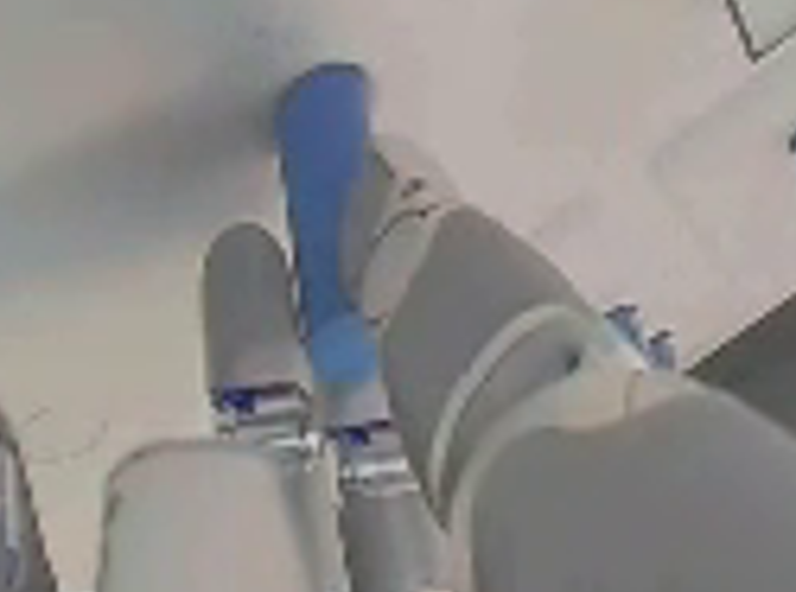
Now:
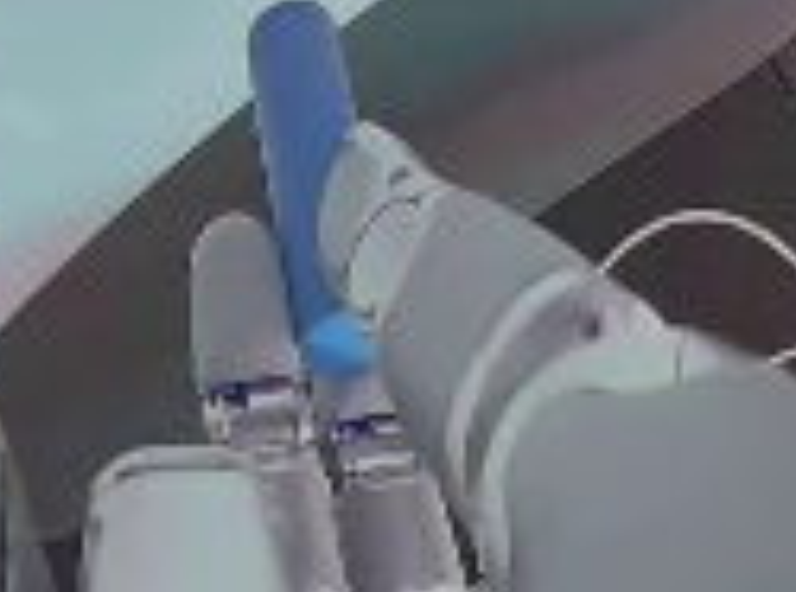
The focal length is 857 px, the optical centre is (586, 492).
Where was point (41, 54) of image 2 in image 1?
[744, 247]
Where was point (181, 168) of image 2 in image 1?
[758, 326]
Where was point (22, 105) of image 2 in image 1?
[719, 276]
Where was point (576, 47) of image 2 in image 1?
out of view
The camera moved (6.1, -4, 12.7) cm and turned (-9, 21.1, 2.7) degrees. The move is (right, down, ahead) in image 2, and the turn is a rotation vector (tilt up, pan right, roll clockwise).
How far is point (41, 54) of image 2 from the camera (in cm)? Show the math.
In image 1: (744, 247)
Lens distortion: too large to triangulate
Depth ≈ 15.3 cm
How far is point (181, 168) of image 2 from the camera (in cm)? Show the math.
In image 1: (758, 326)
Lens distortion: too large to triangulate
Depth ≈ 24.6 cm
